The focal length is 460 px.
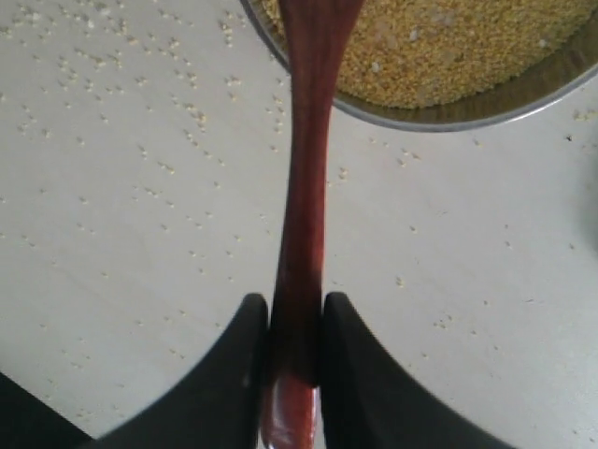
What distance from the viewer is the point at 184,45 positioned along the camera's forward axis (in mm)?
205

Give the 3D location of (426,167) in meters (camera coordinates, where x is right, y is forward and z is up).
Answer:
(0.062, 0.222, 0.018)

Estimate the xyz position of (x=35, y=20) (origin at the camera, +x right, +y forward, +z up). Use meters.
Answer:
(-0.114, 0.203, 0.081)

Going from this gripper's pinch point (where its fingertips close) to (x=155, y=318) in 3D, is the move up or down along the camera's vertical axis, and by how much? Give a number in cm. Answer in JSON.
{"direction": "down", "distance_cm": 3.1}

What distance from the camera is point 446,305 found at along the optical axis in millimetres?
250

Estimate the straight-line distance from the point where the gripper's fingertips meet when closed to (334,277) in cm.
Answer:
12.7

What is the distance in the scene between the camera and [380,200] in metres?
0.23

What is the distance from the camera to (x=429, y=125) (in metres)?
0.15

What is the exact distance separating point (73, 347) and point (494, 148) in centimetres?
25.2

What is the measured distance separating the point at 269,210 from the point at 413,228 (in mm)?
74

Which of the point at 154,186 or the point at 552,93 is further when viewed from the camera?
the point at 154,186

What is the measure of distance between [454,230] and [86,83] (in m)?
0.19

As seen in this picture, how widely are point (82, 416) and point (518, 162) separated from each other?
290 mm

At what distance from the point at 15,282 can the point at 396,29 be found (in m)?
0.23

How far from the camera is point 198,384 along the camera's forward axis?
0.08 m

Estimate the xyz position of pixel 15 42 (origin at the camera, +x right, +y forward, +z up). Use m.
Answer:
(-0.125, 0.207, 0.072)

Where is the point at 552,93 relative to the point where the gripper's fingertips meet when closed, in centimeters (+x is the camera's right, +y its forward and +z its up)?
(8.0, 2.4, 6.7)

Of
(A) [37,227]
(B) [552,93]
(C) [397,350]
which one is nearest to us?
(B) [552,93]

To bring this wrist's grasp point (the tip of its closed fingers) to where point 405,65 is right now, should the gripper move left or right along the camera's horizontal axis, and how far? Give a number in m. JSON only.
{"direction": "right", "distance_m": 0.038}

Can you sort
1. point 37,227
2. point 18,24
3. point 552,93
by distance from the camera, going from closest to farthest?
point 552,93, point 18,24, point 37,227

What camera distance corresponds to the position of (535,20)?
0.508ft

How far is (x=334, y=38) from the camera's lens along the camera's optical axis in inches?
4.22

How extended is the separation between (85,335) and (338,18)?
236mm

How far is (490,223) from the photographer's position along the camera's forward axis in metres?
0.23

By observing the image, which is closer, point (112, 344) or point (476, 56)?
point (476, 56)

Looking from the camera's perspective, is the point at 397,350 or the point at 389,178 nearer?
the point at 389,178

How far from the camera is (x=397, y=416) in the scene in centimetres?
6.7
